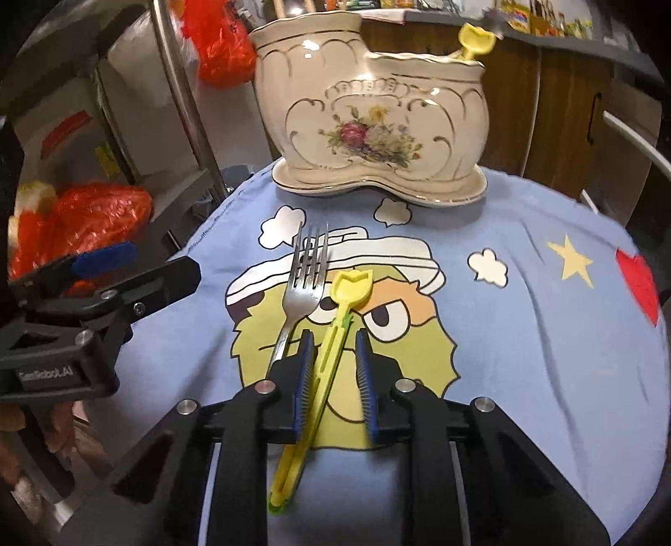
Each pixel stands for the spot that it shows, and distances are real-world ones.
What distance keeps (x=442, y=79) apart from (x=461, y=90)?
14 mm

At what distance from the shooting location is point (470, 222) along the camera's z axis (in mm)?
175

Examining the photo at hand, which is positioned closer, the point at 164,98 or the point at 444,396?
the point at 444,396

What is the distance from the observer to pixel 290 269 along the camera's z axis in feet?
0.553

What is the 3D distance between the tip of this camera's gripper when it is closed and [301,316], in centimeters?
2.7

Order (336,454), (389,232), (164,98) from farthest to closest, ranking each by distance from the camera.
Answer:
(164,98), (389,232), (336,454)

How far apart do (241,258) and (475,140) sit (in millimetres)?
183

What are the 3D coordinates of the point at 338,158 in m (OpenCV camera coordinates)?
(0.005, -0.085, 0.176)

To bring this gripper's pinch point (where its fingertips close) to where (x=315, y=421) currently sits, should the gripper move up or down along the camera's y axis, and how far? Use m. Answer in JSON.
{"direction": "down", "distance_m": 0.028}

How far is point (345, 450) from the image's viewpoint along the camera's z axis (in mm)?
95

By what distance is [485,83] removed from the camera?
0.626 meters

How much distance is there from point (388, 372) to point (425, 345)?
0.140 ft

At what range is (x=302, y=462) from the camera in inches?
3.50

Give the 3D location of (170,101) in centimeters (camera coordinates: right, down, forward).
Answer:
(-47.4, -50.7, 51.4)

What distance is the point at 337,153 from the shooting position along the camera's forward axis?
0.561 feet

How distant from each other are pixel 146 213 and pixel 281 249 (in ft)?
1.021

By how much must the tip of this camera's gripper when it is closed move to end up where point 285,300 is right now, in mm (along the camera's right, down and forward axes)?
(-29, -21, 23)

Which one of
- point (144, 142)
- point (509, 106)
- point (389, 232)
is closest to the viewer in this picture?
point (389, 232)

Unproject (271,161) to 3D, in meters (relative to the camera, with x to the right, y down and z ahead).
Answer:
(-0.316, -0.591, 1.225)

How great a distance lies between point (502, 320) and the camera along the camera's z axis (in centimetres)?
12.2

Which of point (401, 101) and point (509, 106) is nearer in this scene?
point (401, 101)

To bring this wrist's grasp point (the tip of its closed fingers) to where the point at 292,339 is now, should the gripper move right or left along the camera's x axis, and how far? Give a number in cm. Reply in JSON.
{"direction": "left", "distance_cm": 2.2}

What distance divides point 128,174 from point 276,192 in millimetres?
623

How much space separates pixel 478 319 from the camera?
126 mm

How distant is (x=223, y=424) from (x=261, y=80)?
0.194 metres

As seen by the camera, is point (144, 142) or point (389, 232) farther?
point (144, 142)

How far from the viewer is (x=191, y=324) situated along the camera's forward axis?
149 millimetres
